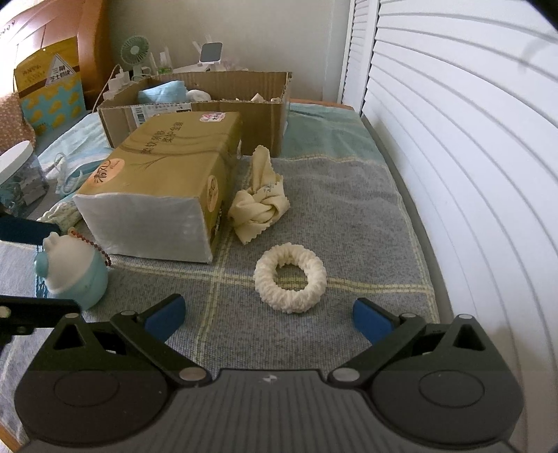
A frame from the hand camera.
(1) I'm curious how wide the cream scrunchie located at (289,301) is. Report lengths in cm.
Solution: 4.5
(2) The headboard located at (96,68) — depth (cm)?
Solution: 60.4
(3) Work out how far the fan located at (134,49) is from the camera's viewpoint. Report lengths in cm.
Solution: 56.8
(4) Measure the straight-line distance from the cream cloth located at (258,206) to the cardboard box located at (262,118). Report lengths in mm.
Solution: 108
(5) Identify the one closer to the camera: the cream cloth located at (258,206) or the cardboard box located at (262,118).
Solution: cream cloth
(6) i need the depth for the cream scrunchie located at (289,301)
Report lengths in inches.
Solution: 5.7
